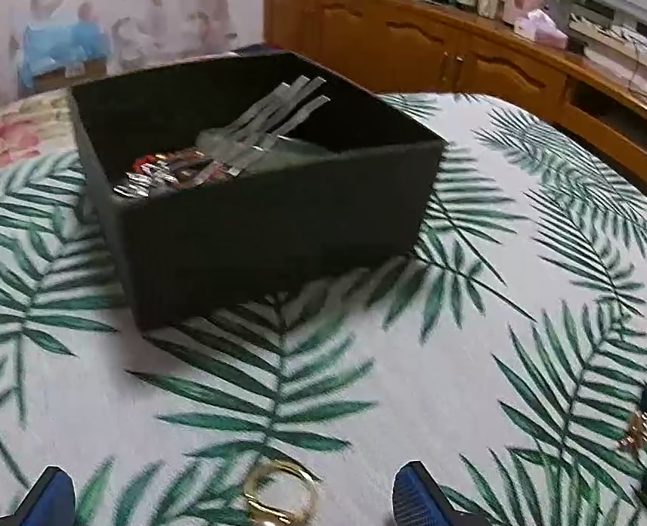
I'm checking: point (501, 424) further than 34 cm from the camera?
no
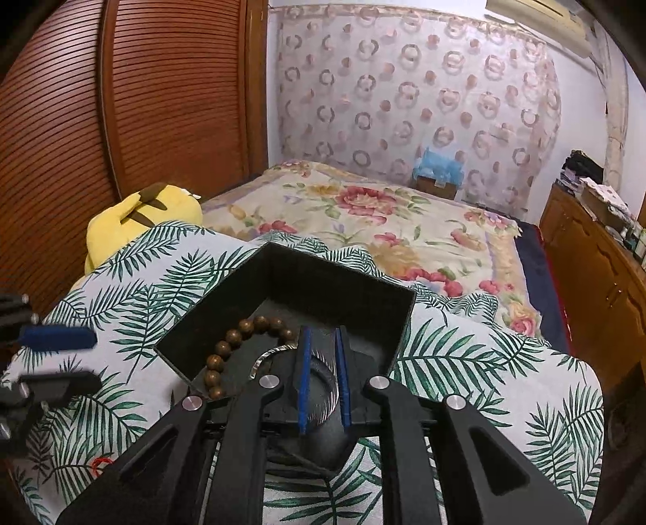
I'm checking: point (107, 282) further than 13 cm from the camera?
yes
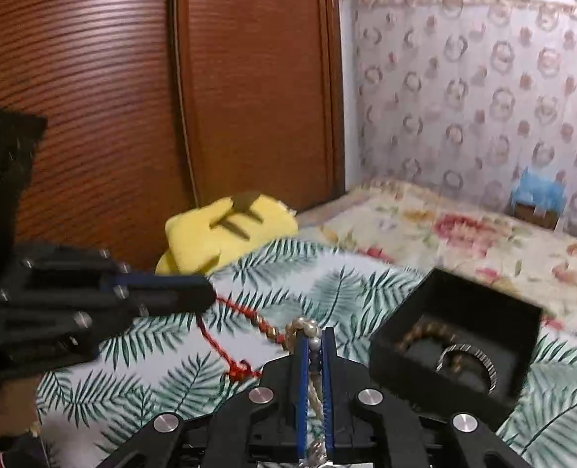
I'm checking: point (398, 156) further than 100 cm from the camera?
yes
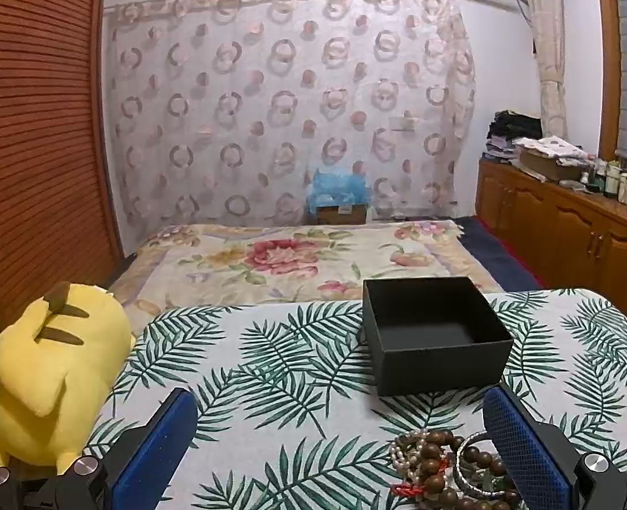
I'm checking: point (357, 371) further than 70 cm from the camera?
no
